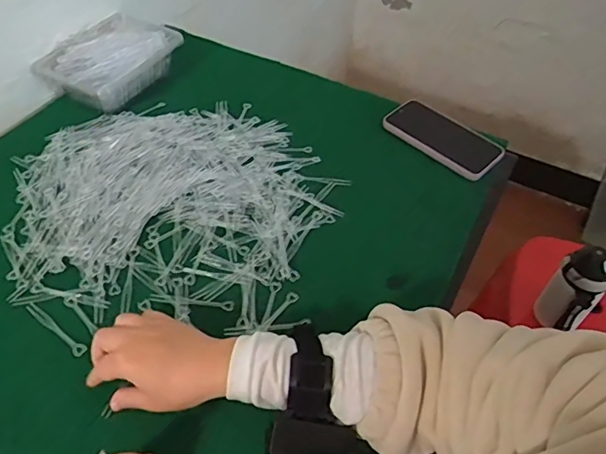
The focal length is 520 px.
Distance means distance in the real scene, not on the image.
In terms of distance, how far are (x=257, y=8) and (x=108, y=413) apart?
1.049m

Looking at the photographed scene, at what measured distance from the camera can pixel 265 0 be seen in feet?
4.038

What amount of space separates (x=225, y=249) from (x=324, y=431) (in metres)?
0.236

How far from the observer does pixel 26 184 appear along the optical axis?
638 millimetres

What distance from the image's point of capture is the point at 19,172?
648 mm

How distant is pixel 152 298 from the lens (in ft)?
1.777

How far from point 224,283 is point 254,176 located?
6.10 inches

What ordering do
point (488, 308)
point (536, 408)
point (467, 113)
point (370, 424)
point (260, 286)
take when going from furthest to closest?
point (467, 113) → point (488, 308) → point (260, 286) → point (370, 424) → point (536, 408)

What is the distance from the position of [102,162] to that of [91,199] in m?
0.062

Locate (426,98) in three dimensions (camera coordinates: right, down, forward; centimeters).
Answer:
(41.8, -43.5, 176.2)

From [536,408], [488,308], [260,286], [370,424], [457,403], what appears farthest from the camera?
[488,308]

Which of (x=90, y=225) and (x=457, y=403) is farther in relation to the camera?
(x=90, y=225)

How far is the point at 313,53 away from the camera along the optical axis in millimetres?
1396

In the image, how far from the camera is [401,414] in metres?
0.408

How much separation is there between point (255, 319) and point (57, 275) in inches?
8.52

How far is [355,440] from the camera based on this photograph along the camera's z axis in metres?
0.434

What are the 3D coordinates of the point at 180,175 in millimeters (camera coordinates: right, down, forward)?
(-149, -63, 641)

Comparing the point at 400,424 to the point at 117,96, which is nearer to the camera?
the point at 400,424

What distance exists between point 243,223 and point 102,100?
27.0 cm

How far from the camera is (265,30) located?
4.311 ft

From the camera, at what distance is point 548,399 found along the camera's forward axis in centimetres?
31.0

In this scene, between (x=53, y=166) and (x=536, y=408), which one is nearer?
(x=536, y=408)

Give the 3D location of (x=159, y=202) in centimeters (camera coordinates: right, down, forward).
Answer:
(-16.8, -2.9, 61.5)
